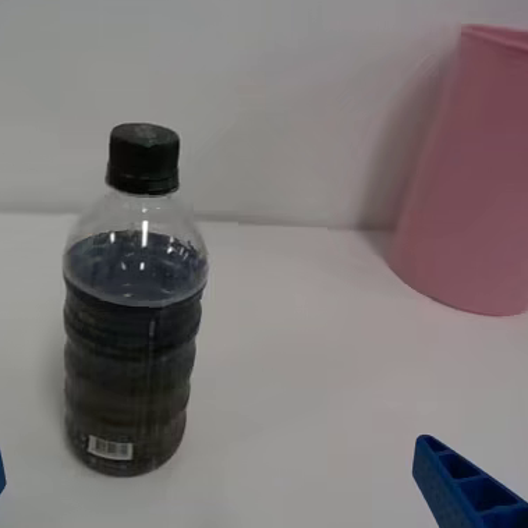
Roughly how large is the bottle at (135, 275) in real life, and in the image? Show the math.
Physical span ≈ 17.8 cm
Edges: (135, 124), (135, 474)
Span in pixels = 474 − 124 = 350 px
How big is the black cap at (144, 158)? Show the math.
Physical span ≈ 2.9 cm
Edges: (109, 157), (178, 160)
Span in pixels = √((178 − 109)² + (160 − 157)²) = 69 px
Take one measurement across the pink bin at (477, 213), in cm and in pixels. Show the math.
Physical span ≈ 26.7 cm
Edges: (458, 307), (527, 32)
Span in pixels = √((527 − 458)² + (307 − 32)²) = 284 px
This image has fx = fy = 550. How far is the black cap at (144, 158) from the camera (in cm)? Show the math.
Depth = focal length × physical span ÷ span in pixels = 550 × 2.9 ÷ 69 = 23.1 cm
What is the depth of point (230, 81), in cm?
50.7
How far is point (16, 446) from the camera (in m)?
0.303
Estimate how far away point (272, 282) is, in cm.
50.6
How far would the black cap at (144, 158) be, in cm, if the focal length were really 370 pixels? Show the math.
Depth = focal length × physical span ÷ span in pixels = 370 × 2.9 ÷ 69 = 15.6 cm
